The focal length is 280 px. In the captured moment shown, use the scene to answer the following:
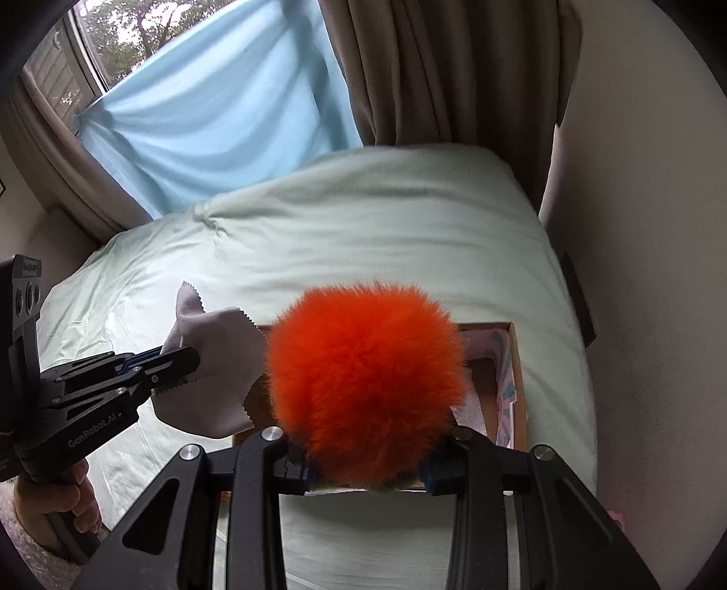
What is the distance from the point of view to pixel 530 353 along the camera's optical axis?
30.9 centimetres

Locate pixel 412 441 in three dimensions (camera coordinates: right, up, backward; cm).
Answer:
(1.3, -3.7, -7.0)

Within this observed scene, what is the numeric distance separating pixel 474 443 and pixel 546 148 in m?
0.71

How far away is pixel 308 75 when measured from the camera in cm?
58.0

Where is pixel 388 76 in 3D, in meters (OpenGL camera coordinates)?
(0.049, 0.489, -0.433)

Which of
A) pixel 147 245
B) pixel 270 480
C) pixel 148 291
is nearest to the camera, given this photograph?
pixel 270 480

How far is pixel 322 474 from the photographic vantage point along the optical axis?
0.243 feet

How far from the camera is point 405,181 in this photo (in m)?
0.50

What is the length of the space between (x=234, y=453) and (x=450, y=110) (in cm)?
73.4

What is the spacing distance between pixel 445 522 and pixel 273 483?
0.931 feet

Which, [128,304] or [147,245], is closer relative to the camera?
[128,304]

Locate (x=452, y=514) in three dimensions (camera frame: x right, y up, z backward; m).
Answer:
(0.099, -0.232, -0.240)

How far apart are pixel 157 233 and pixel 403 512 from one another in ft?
3.35

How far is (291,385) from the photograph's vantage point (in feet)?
0.25

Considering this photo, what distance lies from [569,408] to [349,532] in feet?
1.00

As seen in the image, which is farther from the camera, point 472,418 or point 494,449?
point 472,418

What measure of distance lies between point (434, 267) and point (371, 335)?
359mm

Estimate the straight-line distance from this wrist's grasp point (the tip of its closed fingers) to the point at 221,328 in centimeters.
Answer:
10.7

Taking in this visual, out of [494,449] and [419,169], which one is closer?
[494,449]

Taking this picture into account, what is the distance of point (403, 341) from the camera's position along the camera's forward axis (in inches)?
2.82

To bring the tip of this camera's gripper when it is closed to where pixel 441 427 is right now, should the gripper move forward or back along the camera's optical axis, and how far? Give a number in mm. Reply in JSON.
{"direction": "back", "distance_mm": 57}

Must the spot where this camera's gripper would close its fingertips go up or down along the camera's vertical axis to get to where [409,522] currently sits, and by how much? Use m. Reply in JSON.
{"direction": "down", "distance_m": 0.207}

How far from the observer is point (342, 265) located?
0.45 meters

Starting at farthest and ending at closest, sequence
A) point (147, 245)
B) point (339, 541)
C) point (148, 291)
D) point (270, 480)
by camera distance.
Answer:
point (147, 245), point (148, 291), point (339, 541), point (270, 480)

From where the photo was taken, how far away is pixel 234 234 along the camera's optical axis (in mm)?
586

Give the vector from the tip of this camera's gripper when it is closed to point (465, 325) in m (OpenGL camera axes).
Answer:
(0.098, 0.021, -0.134)

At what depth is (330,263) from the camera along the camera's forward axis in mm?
463
